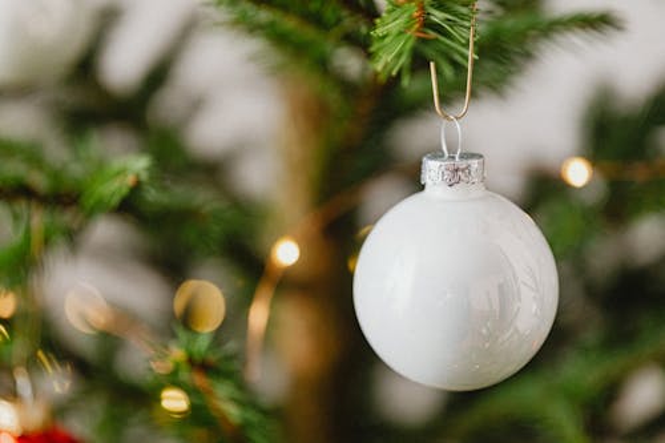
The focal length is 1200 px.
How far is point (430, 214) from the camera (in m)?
0.34
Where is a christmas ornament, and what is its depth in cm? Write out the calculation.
Position in the image: (455, 277)
Endpoints: (458, 389), (471, 27)
Span in pixels = sqrt((471 - 458)^2 + (389 - 27)^2) = 362 px
Physical span ≈ 10.3 cm
Distance = focal length * physical span / span in pixels = 1200 * 10.3 / 362 = 34.1 cm
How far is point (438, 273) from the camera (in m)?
0.33
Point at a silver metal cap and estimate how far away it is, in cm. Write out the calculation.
Position in the image: (452, 169)
Endpoints: (420, 169), (484, 168)
Span in pixels = sqrt((484 - 420)^2 + (169 - 168)^2) = 64 px
Physical span ≈ 1.9 cm
Distance = focal length * physical span / span in pixels = 1200 * 1.9 / 64 = 35.6 cm
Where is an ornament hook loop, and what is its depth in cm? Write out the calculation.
Position in the image: (459, 139)
Endpoints: (450, 156), (452, 117)
Span in pixels = sqrt((452 - 450)^2 + (156 - 117)^2) = 39 px
Physical span ≈ 1.2 cm
Distance = focal length * physical span / span in pixels = 1200 * 1.2 / 39 = 36.9 cm
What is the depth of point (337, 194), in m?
0.50
